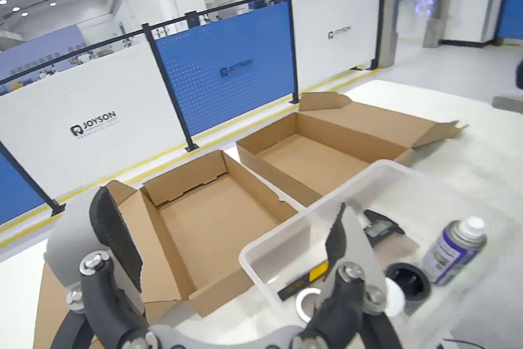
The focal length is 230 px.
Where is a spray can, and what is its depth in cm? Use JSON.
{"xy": [456, 247], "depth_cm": 24.9}
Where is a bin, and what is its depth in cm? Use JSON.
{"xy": [386, 172], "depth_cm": 37.4}
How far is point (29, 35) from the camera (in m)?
2.804
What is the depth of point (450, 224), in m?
0.264
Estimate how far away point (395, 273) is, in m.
0.265
